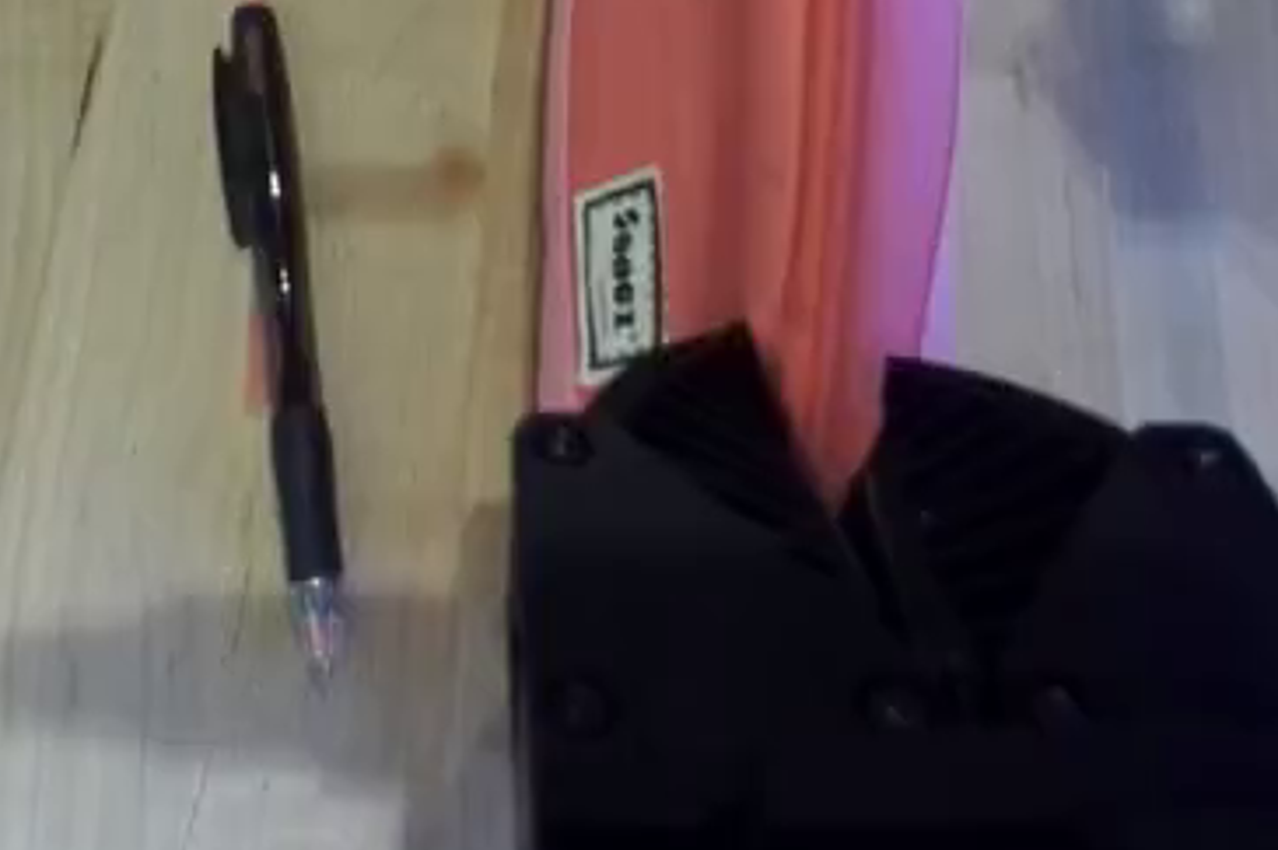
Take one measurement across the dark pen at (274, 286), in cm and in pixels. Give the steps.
Actual size ~ 14.3 cm
Edges: (240, 9), (323, 676)
Size in the image = sqrt((323 - 240)**2 + (676 - 9)**2) = 672 px
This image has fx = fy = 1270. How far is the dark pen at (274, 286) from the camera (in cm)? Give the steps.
Depth = focal length * actual size / size in the image = 1270 * 14.3 / 672 = 27.0 cm
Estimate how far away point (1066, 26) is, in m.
0.299
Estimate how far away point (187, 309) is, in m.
0.269
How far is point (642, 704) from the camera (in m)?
0.126
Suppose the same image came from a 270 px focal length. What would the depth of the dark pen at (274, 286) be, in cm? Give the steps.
Depth = focal length * actual size / size in the image = 270 * 14.3 / 672 = 5.7 cm
